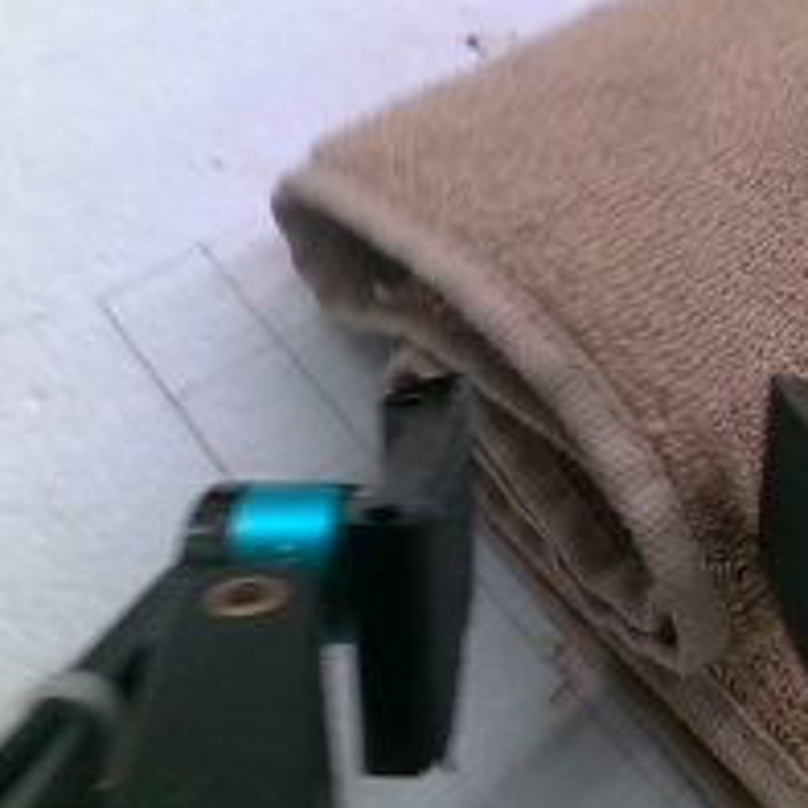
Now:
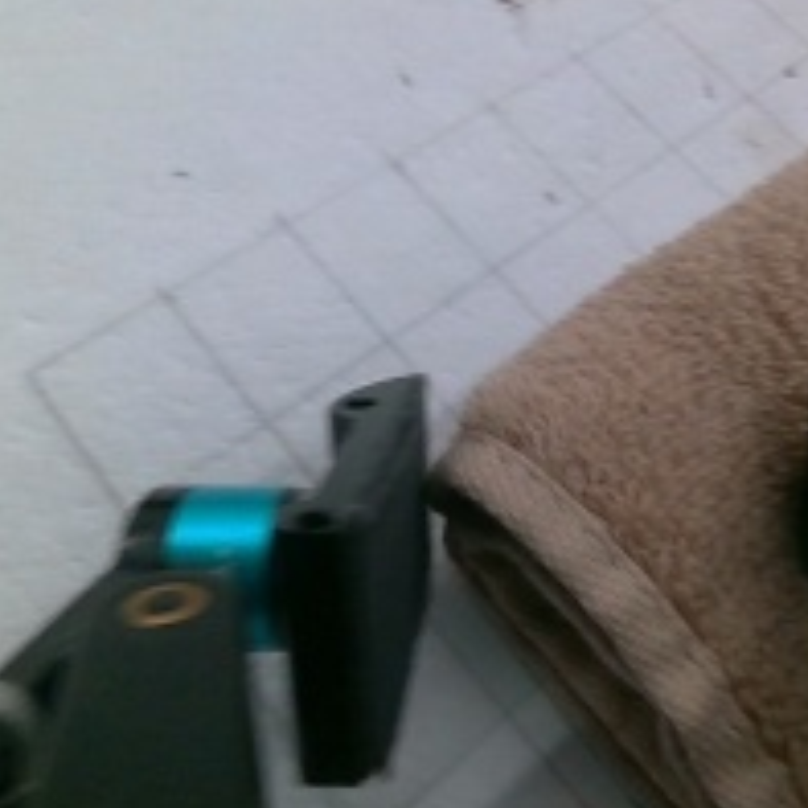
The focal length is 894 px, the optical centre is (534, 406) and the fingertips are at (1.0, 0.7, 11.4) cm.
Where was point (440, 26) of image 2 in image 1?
[424, 64]
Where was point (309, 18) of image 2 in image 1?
[320, 54]
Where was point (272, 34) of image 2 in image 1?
[291, 65]
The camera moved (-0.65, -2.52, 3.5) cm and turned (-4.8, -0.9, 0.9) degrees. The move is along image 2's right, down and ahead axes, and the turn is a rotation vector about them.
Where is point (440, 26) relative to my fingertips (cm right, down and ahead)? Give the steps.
Match in image 1: (424, 64)
Lens distortion: small
Without the rotation = (424, 64) rotated by (4.8, 0.9, -0.9) degrees = (428, -22)
Parallax in y = -22 - 26 = -48 px
Pixels from centre = -22 - 406 = -428 px
Depth = (focal length · move down - pixels from centre · move ahead) / parallax = (894 · (-2.52) - (-428) · 3.5) / (-48) = (-2252.88 - (-1498)) / (-48) = -754.88 / (-48) = 15.7 cm
Right of the camera = (x - centre x) · depth / focal length = (440 - 534) · 15.7 / 894 = -1.7 cm
Down from the camera = (y - centre y) · depth / focal length = (26 - 406) · 15.7 / 894 = -6.7 cm
Offset = (right, down, depth) - fingertips = (-1.7, -6.7, 15.7) - (1.0, 0.7, 11.4) = (-2.7, -7.4, 4.3) cm
Would closing now pinch that exact spot? no
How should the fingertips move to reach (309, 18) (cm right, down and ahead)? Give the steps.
Match in image 1: (320, 54)
Lens distortion: small
Without the rotation = (320, 54) rotated by (4.8, 0.9, -0.9) degrees = (321, -31)
Parallax in y = -31 - 18 = -49 px
Pixels from centre = -31 - 406 = -437 px
Depth = (focal length · move down - pixels from centre · move ahead) / parallax = (894 · (-2.52) - (-437) · 3.5) / (-49) = (-2252.88 - (-1529.5)) / (-49) = -723.38 / (-49) = 14.8 cm
Right of the camera = (x - centre x) · depth / focal length = (309 - 534) · 14.8 / 894 = -3.7 cm
Down from the camera = (y - centre y) · depth / focal length = (18 - 406) · 14.8 / 894 = -6.4 cm
Offset = (right, down, depth) - fingertips = (-3.7, -6.4, 14.8) - (1.0, 0.7, 11.4) = (-4.7, -7.1, 3.4) cm
Would closing now pinch that exact spot? no
